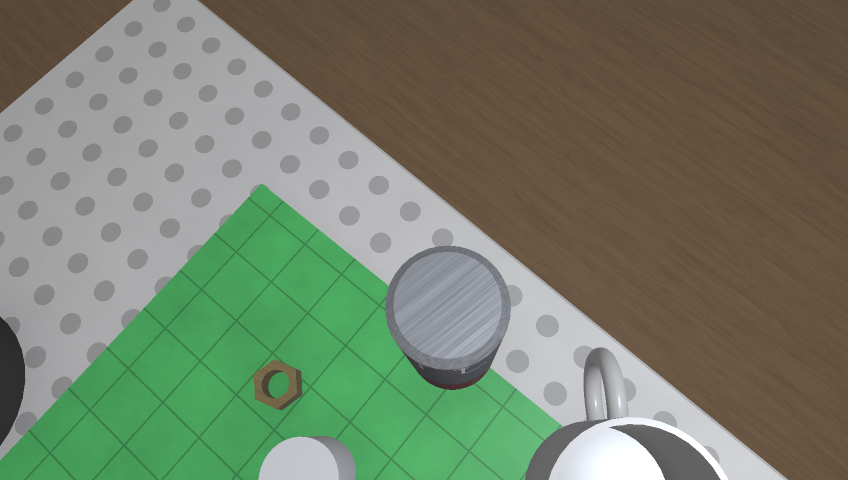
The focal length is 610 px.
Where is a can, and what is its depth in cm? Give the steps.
Position in the image: (448, 314)
Edge pixels: (401, 350), (501, 277)
Size in the image = sqrt((501 - 401)^2 + (350 - 277)^2) = 124 px
Actual size: about 5.2 cm
Depth = focal length * actual size / size in the image = 610 * 5.2 / 124 = 25.6 cm
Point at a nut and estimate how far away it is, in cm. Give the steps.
Position in the image: (264, 382)
Edge pixels: (254, 374), (301, 395)
Size in the image = sqrt((301 - 254)^2 + (395 - 374)^2) = 51 px
Actual size: about 3.2 cm
Depth = focal length * actual size / size in the image = 610 * 3.2 / 51 = 38.3 cm
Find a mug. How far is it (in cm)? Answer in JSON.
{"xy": [618, 446], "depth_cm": 35.2}
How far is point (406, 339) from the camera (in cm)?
24.8
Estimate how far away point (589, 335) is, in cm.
37.9
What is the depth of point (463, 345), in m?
0.25
